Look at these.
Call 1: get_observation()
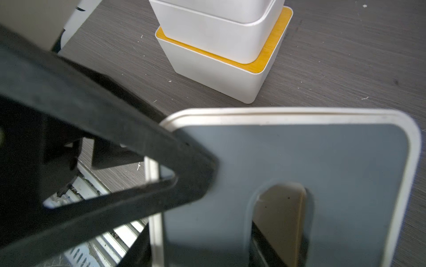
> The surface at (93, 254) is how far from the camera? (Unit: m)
The camera depth at the surface at (93, 254) is 0.278 m.
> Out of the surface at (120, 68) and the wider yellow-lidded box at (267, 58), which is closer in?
In the comparison between the surface at (120, 68) and the wider yellow-lidded box at (267, 58), the closer to the camera is the wider yellow-lidded box at (267, 58).
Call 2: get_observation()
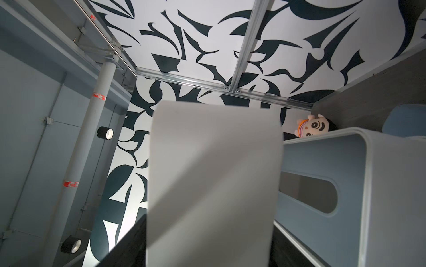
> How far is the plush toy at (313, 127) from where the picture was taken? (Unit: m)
In camera coordinates, the plush toy at (313, 127) has a depth of 0.557 m.
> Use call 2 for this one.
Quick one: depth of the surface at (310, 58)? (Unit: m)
The surface at (310, 58) sits 0.493 m from the camera.
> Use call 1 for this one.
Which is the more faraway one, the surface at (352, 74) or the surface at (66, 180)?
Given the surface at (352, 74) and the surface at (66, 180), the farther one from the lens is the surface at (352, 74).
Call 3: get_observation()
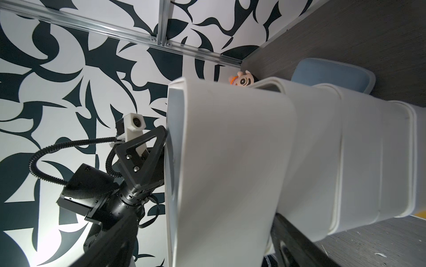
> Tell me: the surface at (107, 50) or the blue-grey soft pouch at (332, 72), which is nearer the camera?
Of the two, the surface at (107, 50) and the blue-grey soft pouch at (332, 72), the one nearest the camera is the blue-grey soft pouch at (332, 72).
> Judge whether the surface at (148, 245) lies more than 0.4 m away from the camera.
Yes
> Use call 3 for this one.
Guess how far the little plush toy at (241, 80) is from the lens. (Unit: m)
The distance between the camera and the little plush toy at (241, 80) comes out to 0.594 m.
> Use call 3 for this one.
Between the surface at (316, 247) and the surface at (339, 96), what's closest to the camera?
Of the two, the surface at (316, 247) and the surface at (339, 96), the one nearest the camera is the surface at (316, 247).
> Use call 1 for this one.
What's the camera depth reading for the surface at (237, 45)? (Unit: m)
The camera depth at the surface at (237, 45) is 0.197 m.
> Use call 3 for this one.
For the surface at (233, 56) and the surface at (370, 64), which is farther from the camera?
Given the surface at (233, 56) and the surface at (370, 64), the farther one from the lens is the surface at (233, 56).
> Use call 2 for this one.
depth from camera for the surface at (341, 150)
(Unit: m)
The surface at (341, 150) sits 0.143 m from the camera.
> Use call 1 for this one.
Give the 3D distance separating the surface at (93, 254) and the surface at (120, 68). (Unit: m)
Measured point to point, the surface at (93, 254) and the surface at (120, 68) are 0.393 m apart.
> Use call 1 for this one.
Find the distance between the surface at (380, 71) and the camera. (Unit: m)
From the lens, the surface at (380, 71) is about 0.270 m away.
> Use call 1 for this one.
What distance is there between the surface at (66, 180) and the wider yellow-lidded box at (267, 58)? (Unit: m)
The actual distance between the surface at (66, 180) and the wider yellow-lidded box at (267, 58) is close to 0.250 m.
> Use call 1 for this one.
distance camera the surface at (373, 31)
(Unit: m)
The surface at (373, 31) lies at roughly 0.293 m from the camera.
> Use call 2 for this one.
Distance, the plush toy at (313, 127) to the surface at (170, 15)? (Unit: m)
The real-world distance between the plush toy at (313, 127) and the surface at (170, 15) is approximately 0.611 m.
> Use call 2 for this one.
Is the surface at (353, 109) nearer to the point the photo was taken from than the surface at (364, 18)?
No
